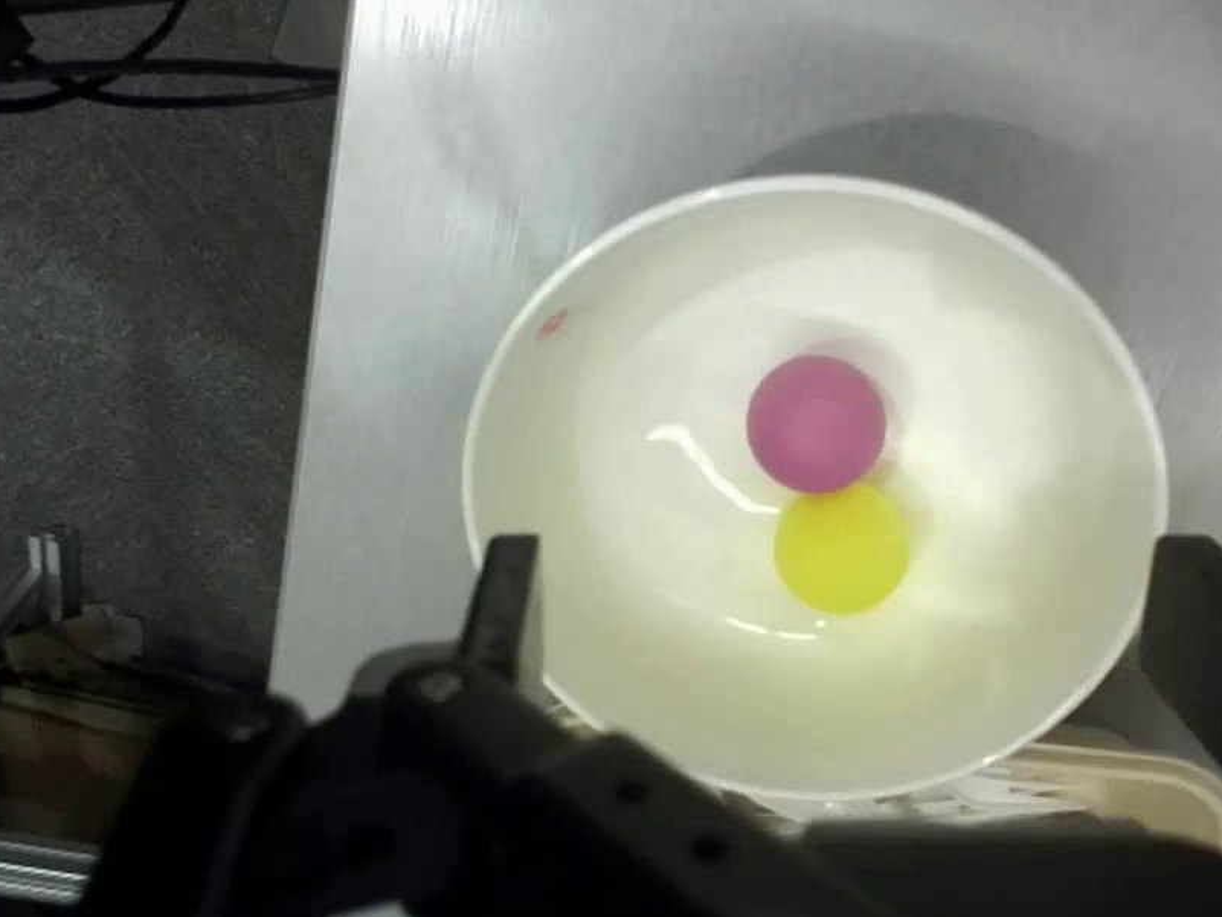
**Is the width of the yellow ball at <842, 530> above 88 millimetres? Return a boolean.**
False

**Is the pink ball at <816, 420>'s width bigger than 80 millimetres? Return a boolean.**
False

